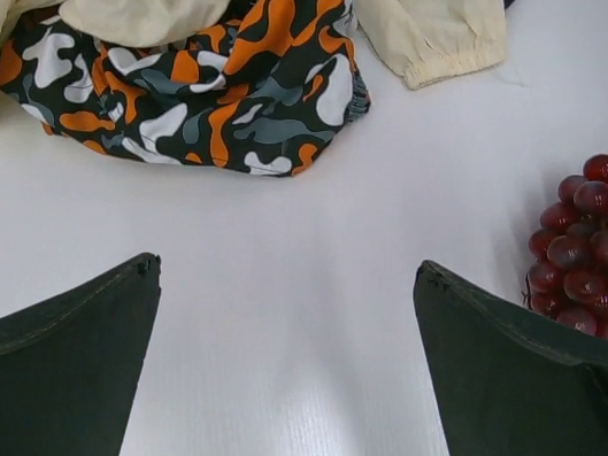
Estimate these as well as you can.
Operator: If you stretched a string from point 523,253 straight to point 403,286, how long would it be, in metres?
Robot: 0.088
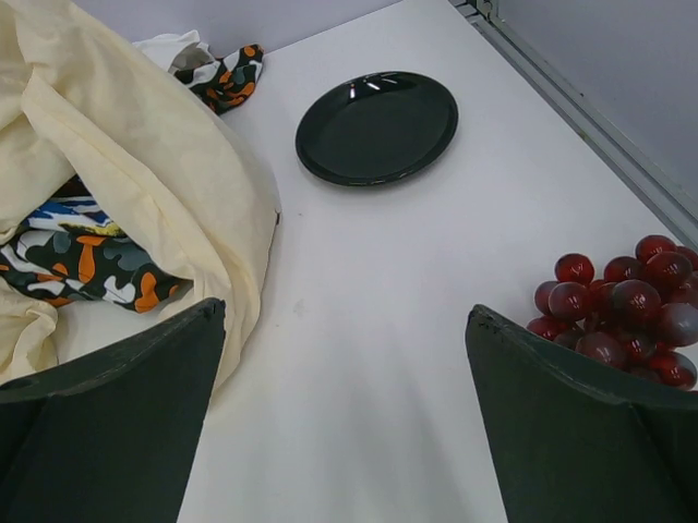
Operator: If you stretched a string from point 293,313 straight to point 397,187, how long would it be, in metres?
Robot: 0.138
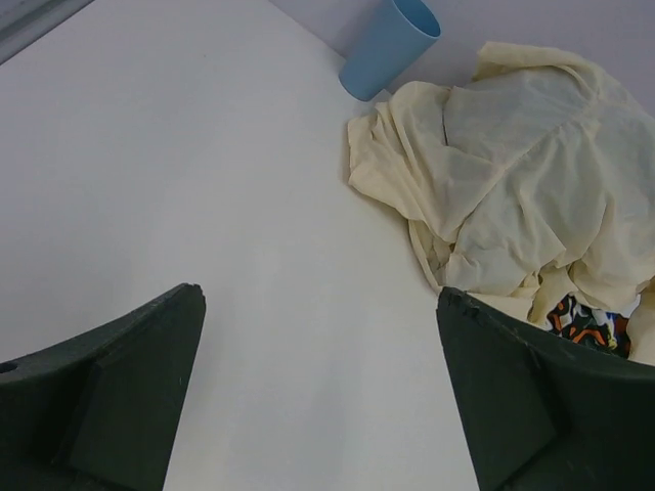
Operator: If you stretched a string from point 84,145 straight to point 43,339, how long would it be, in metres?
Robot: 0.155
